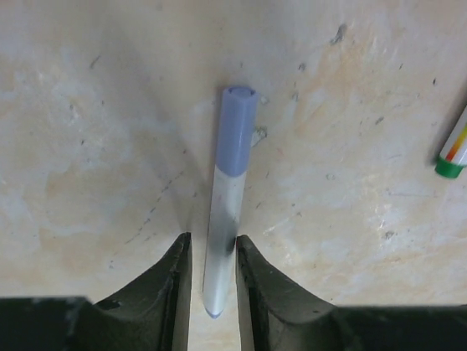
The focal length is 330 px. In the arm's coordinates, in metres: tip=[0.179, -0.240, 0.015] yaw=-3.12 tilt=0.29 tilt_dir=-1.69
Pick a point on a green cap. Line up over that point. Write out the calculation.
Green cap: at (446, 169)
Where the gripper would land: (215, 241)
Offset right in the image ≈ 0.094 m
Offset up in the image ≈ 0.035 m
Image right, in the arm's axes = (cos(yaw), sin(yaw)) = (cos(-3.12), sin(-3.12)) = (-1.000, -0.022)
Image up, in the arm's axes = (-sin(yaw), cos(yaw)) = (0.022, -1.000)
Move = offset right × image right + offset up × image up = 0.094 × (-1.000, -0.022) + 0.035 × (0.022, -1.000) = (-0.093, -0.037) m
New position = tip + move = (0.179, -0.240) + (-0.093, -0.037) = (0.086, -0.277) m
Distance to move = √((-0.093)² + (-0.037)²) = 0.100 m
Lined up to begin with (within 0.02 m)? 0.100 ≥ 0.02, so no
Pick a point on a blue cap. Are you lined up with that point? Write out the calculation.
Blue cap: at (239, 100)
Where the gripper would land: (215, 241)
Offset right in the image ≈ 0.008 m
Offset up in the image ≈ 0.066 m
Image right, in the arm's axes = (cos(yaw), sin(yaw)) = (cos(-3.12), sin(-3.12)) = (-1.000, -0.022)
Image up, in the arm's axes = (-sin(yaw), cos(yaw)) = (0.022, -1.000)
Move = offset right × image right + offset up × image up = 0.008 × (-1.000, -0.022) + 0.066 × (0.022, -1.000) = (-0.007, -0.066) m
New position = tip + move = (0.179, -0.240) + (-0.007, -0.066) = (0.172, -0.306) m
Distance to move = √((-0.007)² + (-0.066)²) = 0.066 m
Lined up (within 0.02 m)? 0.066 ≥ 0.02, so no
